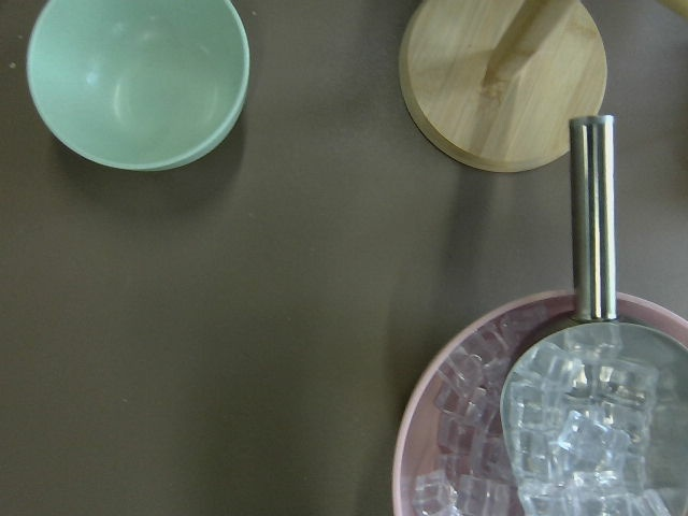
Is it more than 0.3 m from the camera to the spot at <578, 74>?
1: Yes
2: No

1: Yes

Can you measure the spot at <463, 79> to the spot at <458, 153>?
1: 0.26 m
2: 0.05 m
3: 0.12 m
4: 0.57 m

2: 0.05 m

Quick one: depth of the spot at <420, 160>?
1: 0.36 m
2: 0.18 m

1: 0.36 m

